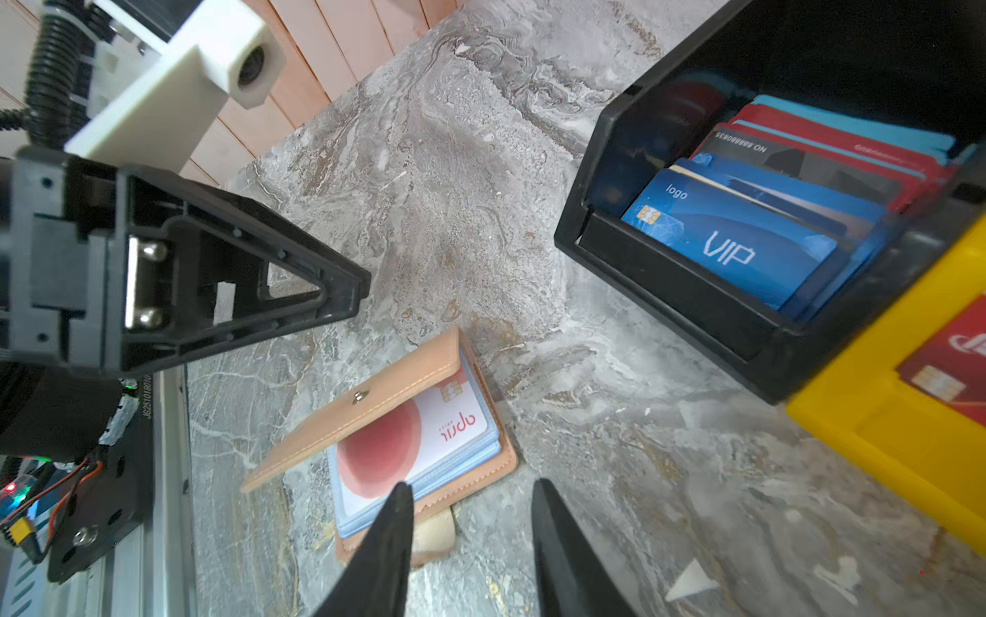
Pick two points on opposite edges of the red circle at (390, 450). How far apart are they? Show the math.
Physical span: about 5.0 cm
Edges: (342, 480), (421, 432)
Span in pixels = sqrt((421 - 342)^2 + (480 - 432)^2) = 92 px
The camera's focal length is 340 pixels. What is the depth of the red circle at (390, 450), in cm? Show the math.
Distance from the camera = focal length * physical span / span in pixels = 340 * 5.0 / 92 = 18.5 cm
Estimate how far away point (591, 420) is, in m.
0.17
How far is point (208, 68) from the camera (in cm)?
13.5
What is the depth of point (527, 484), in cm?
16.7
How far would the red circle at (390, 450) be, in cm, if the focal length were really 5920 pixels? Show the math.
Distance from the camera = focal length * physical span / span in pixels = 5920 * 5.0 / 92 = 321.7 cm
